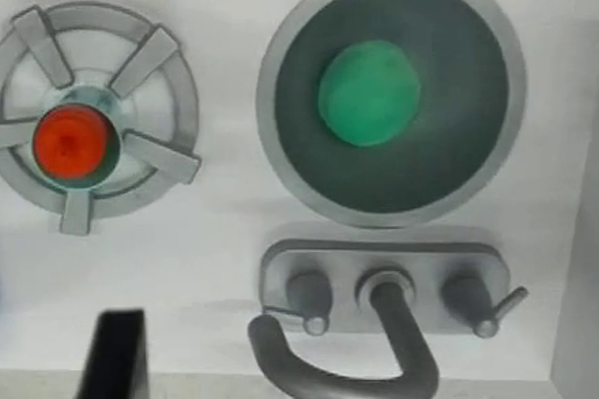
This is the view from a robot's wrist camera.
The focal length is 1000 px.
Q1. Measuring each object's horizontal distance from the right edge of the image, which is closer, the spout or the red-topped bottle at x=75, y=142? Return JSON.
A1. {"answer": "the spout"}

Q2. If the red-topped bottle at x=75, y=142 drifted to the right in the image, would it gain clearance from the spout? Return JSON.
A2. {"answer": "no"}

